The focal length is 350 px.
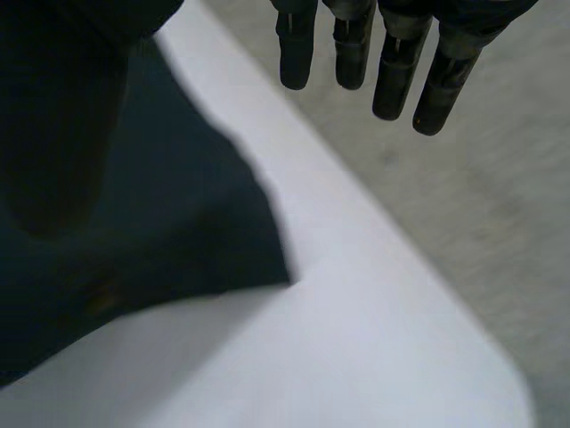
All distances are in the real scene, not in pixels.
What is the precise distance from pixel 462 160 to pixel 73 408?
58.0cm

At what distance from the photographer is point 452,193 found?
1.903ft

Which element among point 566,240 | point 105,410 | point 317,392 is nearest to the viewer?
point 105,410

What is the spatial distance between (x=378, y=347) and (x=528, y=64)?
0.442 metres

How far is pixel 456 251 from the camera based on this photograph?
0.600m

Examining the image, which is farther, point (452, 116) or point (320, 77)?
point (320, 77)

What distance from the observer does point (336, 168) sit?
62.6 centimetres

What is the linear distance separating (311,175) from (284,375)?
1.061ft

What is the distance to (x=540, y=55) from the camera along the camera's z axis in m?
0.480

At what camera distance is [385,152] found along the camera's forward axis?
2.031ft

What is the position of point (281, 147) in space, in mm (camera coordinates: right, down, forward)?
(0, -97, 536)

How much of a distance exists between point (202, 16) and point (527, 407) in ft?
2.857

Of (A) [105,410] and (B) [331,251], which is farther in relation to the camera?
(B) [331,251]

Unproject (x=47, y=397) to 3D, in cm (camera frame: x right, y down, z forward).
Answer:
(-12.2, 9.7, 18.1)

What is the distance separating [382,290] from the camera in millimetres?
463

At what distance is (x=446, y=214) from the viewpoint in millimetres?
593

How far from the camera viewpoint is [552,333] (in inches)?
21.93

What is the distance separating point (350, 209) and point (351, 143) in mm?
153

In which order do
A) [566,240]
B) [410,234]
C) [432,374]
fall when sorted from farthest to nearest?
[410,234] → [566,240] → [432,374]

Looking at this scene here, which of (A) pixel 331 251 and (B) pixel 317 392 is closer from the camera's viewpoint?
(B) pixel 317 392

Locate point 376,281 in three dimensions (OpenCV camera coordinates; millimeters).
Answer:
(125, 93, 466)

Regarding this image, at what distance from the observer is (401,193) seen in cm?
62.2

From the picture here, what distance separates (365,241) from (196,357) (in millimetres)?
337
